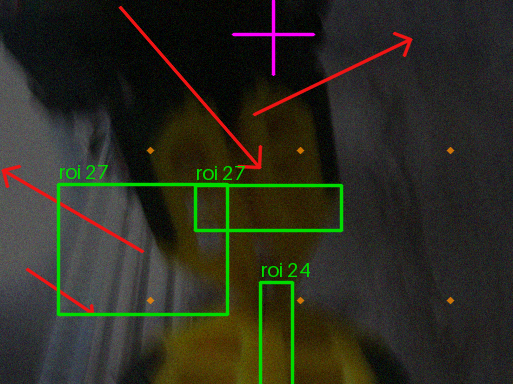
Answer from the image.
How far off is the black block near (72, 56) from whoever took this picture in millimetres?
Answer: 76 mm
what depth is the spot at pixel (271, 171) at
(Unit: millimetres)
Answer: 88 mm
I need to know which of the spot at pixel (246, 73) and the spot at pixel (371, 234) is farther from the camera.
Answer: The spot at pixel (371, 234)
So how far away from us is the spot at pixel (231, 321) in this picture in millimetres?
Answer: 75 mm
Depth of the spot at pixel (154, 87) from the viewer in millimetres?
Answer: 77 mm
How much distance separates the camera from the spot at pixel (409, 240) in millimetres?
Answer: 413 mm
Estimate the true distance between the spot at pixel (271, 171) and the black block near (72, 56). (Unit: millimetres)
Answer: 58 mm
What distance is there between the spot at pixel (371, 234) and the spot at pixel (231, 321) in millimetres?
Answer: 372 mm
